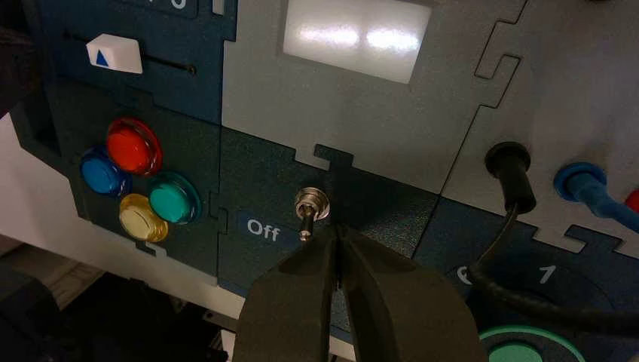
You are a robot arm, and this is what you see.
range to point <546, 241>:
12 cm.
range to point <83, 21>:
14 cm.
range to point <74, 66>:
16 cm.
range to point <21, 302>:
28 cm.
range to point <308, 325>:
7 cm.
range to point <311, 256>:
10 cm.
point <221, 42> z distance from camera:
13 cm.
